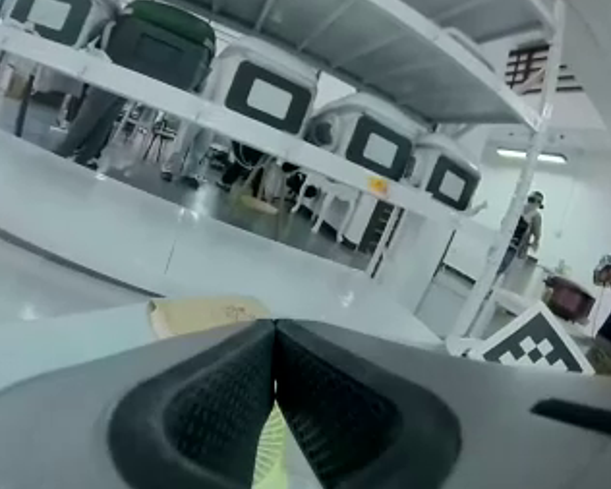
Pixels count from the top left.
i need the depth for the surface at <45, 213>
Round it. 21in.
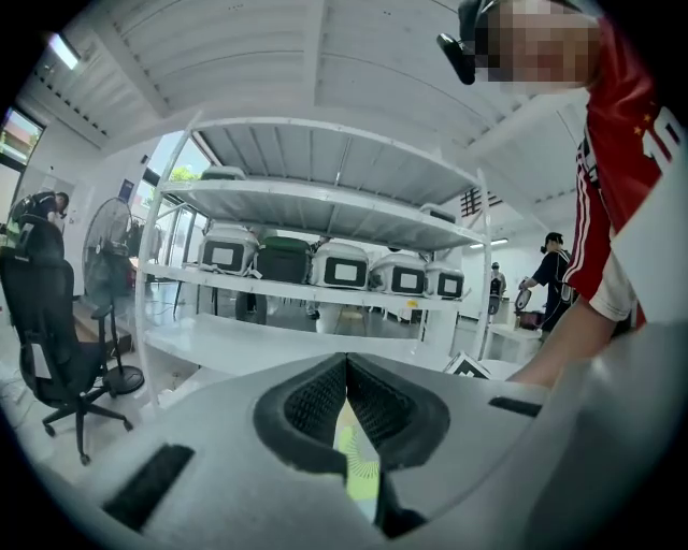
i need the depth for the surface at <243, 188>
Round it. 23in.
